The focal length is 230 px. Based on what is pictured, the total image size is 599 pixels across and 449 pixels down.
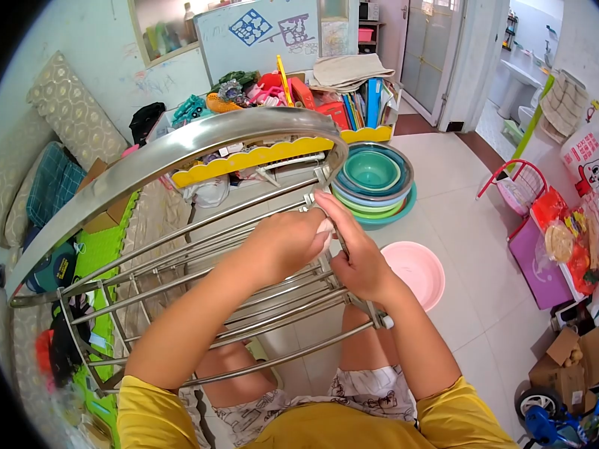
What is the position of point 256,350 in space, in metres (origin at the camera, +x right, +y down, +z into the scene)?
(-0.179, 0.496, 0.806)

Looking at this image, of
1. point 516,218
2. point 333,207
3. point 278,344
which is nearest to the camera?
point 333,207

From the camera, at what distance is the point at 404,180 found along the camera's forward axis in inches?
36.22

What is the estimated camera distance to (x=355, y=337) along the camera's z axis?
1.412 ft

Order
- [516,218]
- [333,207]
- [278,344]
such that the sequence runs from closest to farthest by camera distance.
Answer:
[333,207]
[278,344]
[516,218]

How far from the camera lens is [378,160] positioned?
1.008 m

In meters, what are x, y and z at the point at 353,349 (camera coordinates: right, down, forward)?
(0.109, 0.265, 0.425)

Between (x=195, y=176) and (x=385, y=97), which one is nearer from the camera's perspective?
(x=385, y=97)

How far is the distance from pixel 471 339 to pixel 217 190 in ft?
4.970

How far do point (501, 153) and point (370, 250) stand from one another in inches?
100.24

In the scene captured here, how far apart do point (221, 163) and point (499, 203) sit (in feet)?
5.912

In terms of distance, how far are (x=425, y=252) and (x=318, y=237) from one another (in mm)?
808

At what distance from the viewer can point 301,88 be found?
899mm

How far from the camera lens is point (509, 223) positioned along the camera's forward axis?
1.011 meters

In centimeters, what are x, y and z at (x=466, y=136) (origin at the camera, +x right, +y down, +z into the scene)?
(156.1, -85.7, 164.5)

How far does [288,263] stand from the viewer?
244 mm

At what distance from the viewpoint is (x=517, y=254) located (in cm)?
87.5

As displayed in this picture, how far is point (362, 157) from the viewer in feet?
3.355

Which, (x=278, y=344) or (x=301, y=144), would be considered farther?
(x=301, y=144)

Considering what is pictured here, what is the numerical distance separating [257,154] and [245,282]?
93.5cm

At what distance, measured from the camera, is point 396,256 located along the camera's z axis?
1007 mm

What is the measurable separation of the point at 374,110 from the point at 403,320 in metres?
1.065

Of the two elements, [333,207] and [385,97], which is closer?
[333,207]
